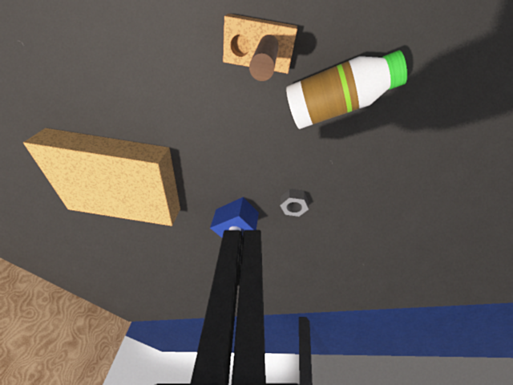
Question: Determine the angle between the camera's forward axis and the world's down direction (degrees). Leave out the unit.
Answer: 44

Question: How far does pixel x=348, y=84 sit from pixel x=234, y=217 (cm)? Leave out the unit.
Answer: 23.7

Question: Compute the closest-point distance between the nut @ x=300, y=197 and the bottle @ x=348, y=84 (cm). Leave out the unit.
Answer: 11.9

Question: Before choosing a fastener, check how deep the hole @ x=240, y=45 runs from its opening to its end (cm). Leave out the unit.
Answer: 1.3

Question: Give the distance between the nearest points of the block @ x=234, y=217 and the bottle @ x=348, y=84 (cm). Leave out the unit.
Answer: 16.3

